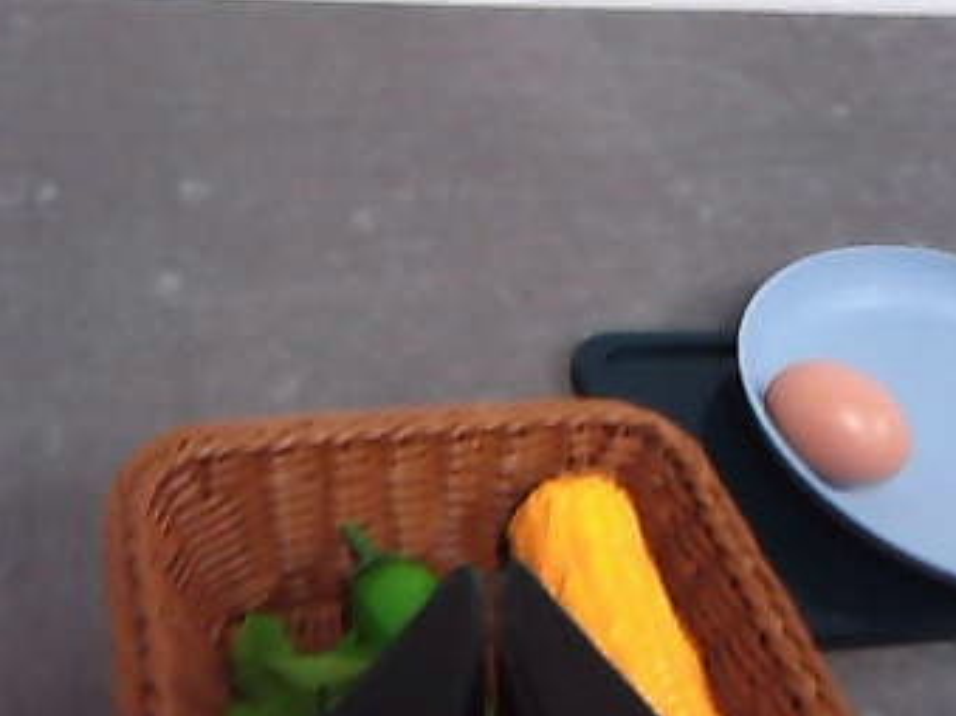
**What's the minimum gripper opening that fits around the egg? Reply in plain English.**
To fit around the egg, the fingers should spread 59 mm.

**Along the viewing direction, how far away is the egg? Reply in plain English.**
The depth of the egg is 512 mm.

